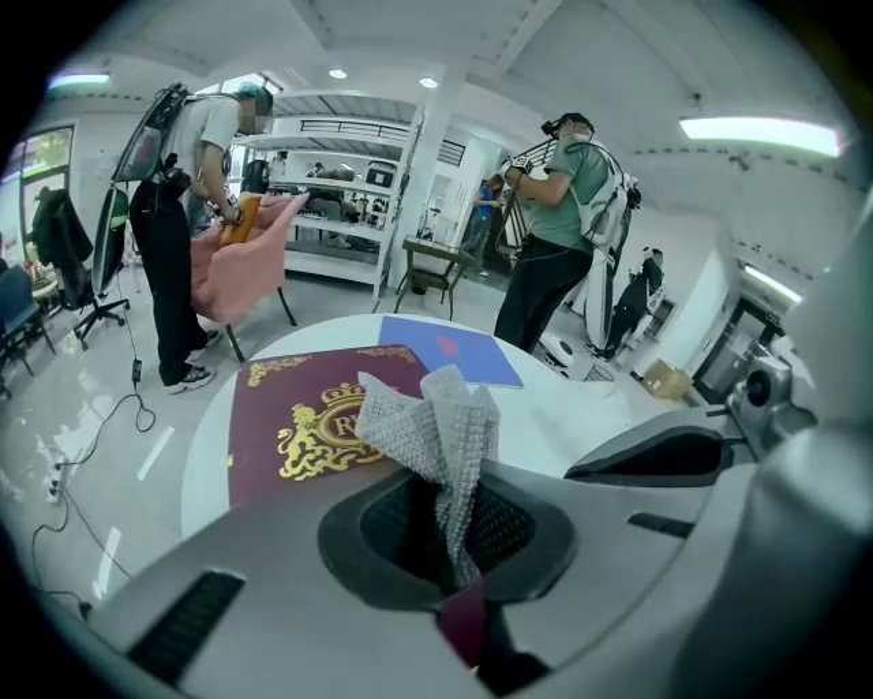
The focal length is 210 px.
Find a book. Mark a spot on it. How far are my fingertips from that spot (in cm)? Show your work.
Where the fingertips would meet: at (454, 447), depth: about 11.0 cm
Book: at (441, 346), depth: about 31.6 cm
Forward = object depth - fingertip depth = 31.6 - 11.0 = 20.6 cm
Right of the fingertips: about -0.6 cm
Down from the fingertips: about -6.3 cm
Distance = sqrt(forward^2 + right^2 + down^2) = sqrt(20.6^2 + (-0.6)^2 + (-6.3)^2) = 21.6 cm
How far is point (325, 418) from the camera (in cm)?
12.0
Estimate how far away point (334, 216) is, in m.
2.14
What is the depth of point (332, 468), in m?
0.10
